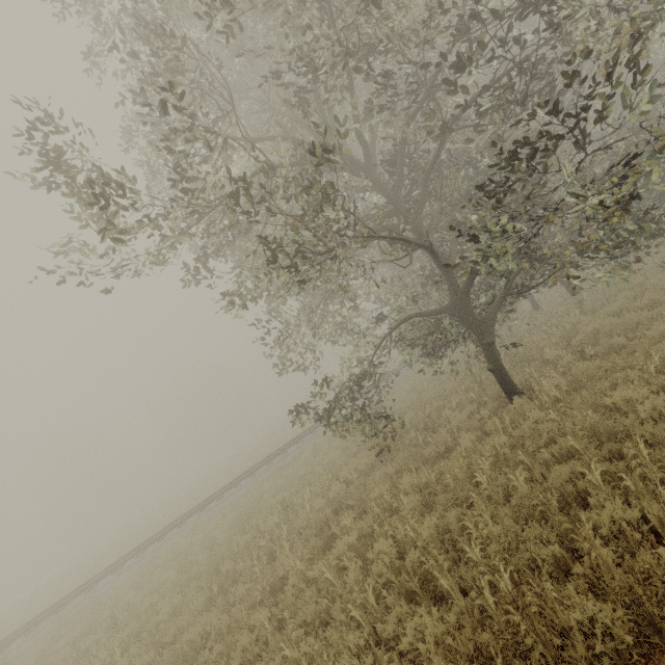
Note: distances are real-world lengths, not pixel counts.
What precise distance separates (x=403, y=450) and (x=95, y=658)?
394 inches

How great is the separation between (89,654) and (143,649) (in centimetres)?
442

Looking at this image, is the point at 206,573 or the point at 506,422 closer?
the point at 506,422

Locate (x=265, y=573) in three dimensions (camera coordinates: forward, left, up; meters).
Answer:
(7.56, 1.52, -5.47)

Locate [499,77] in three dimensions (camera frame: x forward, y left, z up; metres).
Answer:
(7.09, -3.55, 5.44)

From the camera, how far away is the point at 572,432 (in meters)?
6.29

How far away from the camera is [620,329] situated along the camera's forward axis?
9227 mm

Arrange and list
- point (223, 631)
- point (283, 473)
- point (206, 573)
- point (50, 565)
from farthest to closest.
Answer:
point (50, 565) → point (283, 473) → point (206, 573) → point (223, 631)

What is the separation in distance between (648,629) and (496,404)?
6675 millimetres

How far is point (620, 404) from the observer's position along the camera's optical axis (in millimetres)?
6113

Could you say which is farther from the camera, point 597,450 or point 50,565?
point 50,565

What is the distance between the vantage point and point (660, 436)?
15.8 feet

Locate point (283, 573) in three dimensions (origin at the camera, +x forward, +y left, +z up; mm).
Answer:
(7375, 1095, -5335)

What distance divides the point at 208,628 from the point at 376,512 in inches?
166

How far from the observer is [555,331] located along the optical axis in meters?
12.5

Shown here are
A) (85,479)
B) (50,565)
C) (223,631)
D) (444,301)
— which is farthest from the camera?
(85,479)

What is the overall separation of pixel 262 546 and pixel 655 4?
44.9 ft

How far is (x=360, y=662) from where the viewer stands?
464cm

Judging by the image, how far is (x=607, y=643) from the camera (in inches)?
125

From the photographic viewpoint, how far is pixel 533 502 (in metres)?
4.81

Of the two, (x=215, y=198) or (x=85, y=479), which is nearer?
(x=215, y=198)

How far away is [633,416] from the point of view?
5562 mm
